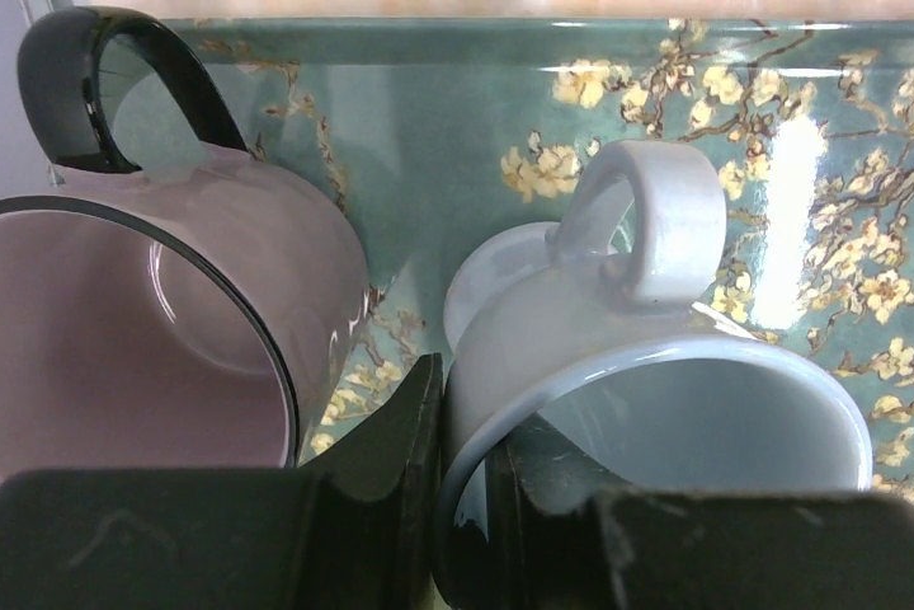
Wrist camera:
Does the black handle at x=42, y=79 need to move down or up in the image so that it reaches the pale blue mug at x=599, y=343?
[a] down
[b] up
a
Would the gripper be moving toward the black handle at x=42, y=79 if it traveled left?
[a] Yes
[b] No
a
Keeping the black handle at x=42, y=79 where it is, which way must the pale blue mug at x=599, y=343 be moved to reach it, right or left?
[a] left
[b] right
a
